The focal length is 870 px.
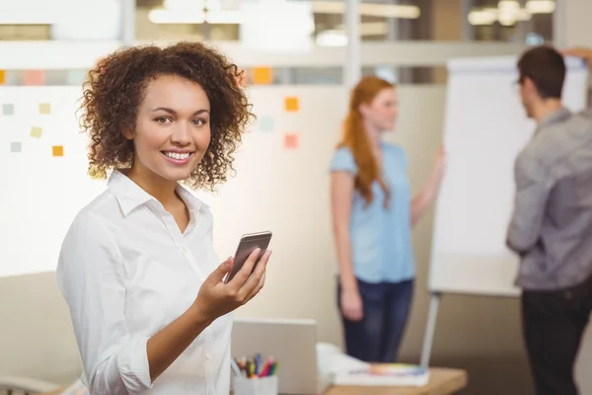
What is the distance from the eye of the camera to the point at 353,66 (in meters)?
4.28

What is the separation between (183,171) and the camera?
137 centimetres

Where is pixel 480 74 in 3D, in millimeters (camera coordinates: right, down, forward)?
(840, -561, 3959)

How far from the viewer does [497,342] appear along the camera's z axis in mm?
4629

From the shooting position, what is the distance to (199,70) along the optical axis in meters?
1.41

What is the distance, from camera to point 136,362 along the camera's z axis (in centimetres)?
122

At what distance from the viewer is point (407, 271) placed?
11.0 ft

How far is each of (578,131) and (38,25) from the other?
185cm

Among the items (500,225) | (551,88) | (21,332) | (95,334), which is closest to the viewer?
(95,334)

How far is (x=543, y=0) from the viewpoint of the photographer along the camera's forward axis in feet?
14.8

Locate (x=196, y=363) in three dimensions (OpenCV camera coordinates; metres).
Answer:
(-0.16, 0.26, 1.38)

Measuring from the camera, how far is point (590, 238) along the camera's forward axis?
9.80 feet

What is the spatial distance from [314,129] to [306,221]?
45 centimetres

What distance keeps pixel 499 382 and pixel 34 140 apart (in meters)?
2.93

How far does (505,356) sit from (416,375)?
259 cm

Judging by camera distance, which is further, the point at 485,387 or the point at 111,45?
the point at 485,387

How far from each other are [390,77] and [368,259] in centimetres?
130

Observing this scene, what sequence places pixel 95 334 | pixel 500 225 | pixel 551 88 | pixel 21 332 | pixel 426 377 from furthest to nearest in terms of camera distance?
1. pixel 500 225
2. pixel 551 88
3. pixel 21 332
4. pixel 426 377
5. pixel 95 334

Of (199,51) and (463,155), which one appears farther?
(463,155)

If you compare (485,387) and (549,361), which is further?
(485,387)

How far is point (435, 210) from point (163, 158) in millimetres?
3148

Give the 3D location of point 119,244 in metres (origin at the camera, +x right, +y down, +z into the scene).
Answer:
(-0.26, 0.07, 1.28)

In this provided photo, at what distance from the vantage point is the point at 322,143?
4.23 m
